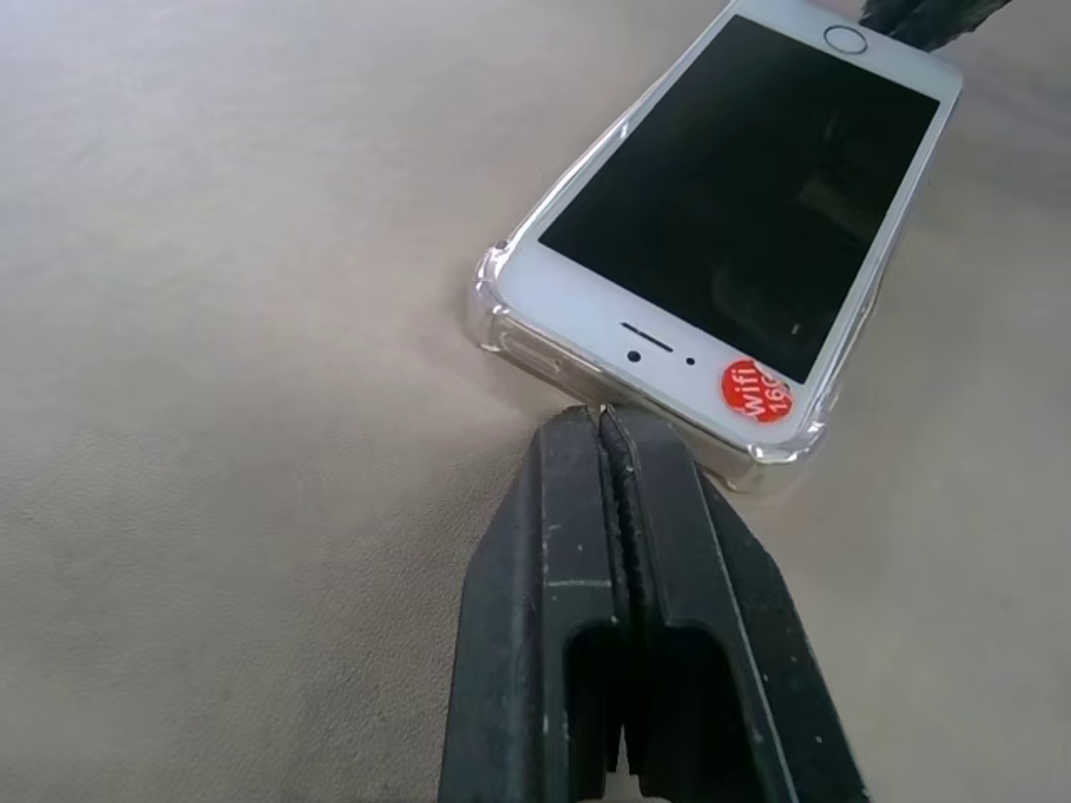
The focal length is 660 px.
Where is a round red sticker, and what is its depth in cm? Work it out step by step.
Location: (760, 392)
Edges: (724, 371), (784, 417)
Size in pixels = √((784 - 724)² + (417 - 371)²) = 76 px
Physical size ≈ 1.1 cm
Distance from the camera = focal length · physical size / size in pixels = 660 · 1.1 / 76 = 9.6 cm
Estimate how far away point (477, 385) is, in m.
0.106
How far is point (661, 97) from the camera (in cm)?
12.9
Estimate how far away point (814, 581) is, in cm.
9.5
